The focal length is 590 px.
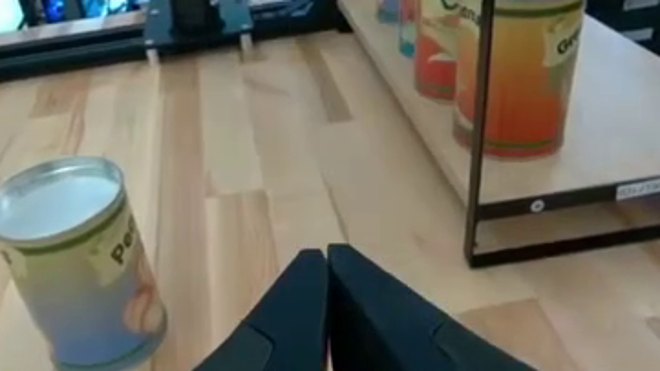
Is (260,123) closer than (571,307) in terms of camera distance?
No

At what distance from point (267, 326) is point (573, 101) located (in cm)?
39.3

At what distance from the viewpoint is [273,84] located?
1.903 feet

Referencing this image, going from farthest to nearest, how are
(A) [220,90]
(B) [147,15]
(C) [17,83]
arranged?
(B) [147,15], (C) [17,83], (A) [220,90]

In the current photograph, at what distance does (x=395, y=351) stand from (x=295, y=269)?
3.1 centimetres

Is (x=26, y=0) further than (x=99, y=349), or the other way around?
(x=26, y=0)

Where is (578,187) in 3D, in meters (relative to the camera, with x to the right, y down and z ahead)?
(0.135, 0.001, 0.341)

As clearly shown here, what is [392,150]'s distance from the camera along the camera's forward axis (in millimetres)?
468

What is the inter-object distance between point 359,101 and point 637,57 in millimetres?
218

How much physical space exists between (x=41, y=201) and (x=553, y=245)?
0.288 metres

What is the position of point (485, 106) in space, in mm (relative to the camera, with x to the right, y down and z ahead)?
(76, -39, 301)

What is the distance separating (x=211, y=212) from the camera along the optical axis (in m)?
0.415

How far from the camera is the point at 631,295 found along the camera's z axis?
0.335 meters

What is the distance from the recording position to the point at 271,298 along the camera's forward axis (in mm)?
82

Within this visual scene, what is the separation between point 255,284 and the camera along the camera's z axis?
354mm

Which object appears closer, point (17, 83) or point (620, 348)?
point (620, 348)

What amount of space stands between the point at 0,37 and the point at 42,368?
56.3 centimetres

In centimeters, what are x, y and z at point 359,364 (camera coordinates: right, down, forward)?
(0.4, 2.5, 8.3)

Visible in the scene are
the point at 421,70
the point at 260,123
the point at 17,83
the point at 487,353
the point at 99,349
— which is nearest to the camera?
the point at 487,353

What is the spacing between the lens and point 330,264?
9.8cm

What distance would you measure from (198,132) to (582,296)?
323mm

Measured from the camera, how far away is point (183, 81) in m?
0.599

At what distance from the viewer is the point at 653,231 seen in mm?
375
